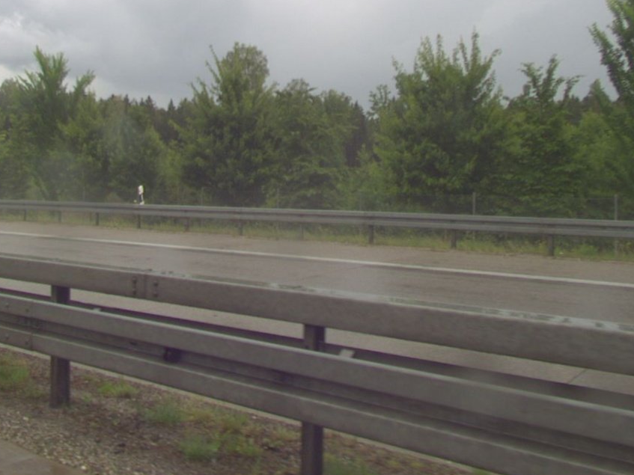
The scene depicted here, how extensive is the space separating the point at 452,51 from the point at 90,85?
15.8 meters

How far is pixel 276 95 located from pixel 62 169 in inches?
394

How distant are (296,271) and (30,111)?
20.7 metres

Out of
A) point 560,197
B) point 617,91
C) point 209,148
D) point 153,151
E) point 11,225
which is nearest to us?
point 617,91

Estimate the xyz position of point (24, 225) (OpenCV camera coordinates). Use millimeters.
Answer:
(-10365, -366, 25459)

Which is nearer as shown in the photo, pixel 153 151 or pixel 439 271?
pixel 439 271

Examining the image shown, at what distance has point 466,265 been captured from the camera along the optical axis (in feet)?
45.7

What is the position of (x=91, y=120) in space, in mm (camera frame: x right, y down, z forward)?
(-8844, -4444, 28188)

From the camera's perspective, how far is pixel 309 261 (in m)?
14.9

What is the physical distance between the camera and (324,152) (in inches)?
967

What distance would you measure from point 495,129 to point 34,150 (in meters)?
19.1

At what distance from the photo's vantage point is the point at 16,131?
31167 mm

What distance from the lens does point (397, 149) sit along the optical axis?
19.9 m

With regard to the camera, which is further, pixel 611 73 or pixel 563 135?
pixel 563 135

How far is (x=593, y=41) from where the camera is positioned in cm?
1765

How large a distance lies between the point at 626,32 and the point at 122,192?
17.3 meters

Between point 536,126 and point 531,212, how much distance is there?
213 cm

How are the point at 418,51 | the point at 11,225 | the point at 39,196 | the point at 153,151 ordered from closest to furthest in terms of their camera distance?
1. the point at 418,51
2. the point at 11,225
3. the point at 153,151
4. the point at 39,196

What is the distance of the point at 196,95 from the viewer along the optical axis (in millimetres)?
23922

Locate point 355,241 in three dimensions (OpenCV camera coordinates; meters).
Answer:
(0.89, 0.09, 18.71)

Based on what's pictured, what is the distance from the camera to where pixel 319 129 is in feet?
79.7

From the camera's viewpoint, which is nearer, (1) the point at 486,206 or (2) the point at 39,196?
(1) the point at 486,206

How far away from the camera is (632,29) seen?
673 inches
